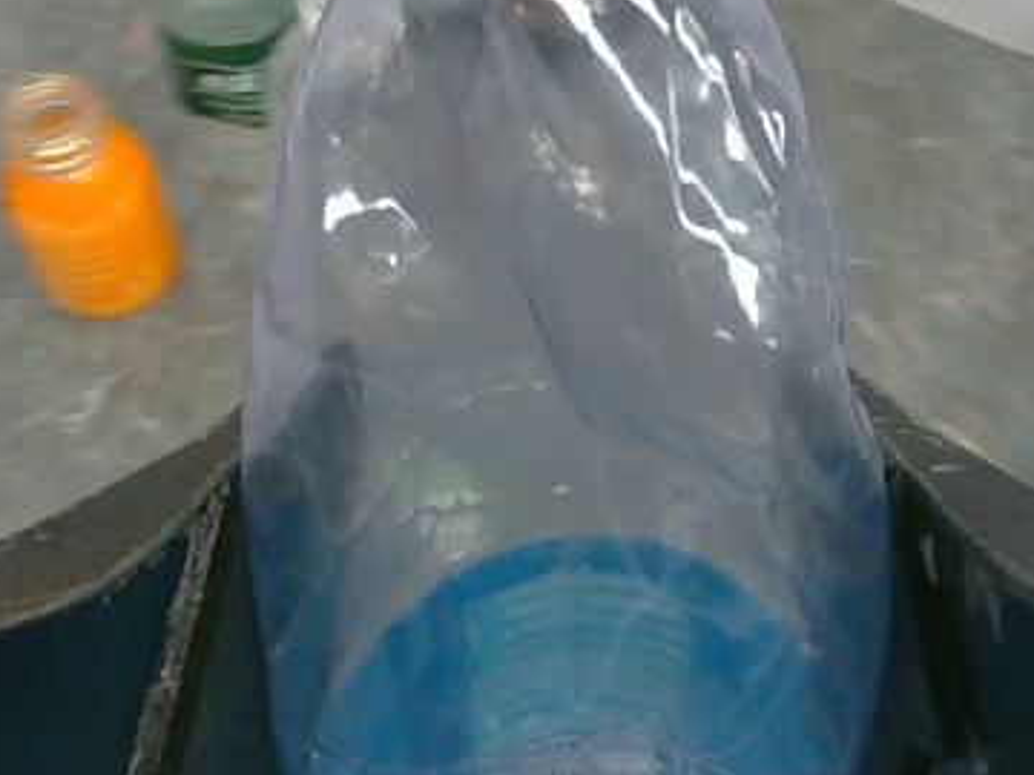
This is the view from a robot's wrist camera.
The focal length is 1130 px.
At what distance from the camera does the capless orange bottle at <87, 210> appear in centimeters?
46.4 centimetres
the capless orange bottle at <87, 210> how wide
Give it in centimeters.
6.4 centimetres
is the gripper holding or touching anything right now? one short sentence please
yes, it seems to have a big, clear, crinkly plastic item with blue showing at the bottom between its jaws.
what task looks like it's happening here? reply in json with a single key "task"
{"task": "picking up or moving a clear plastic item with a gripper"}
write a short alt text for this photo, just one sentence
a shiny see-through plastic item between dark gripper jaws, with an open orange bottle and a green-labelled container on a grey surface behind it.
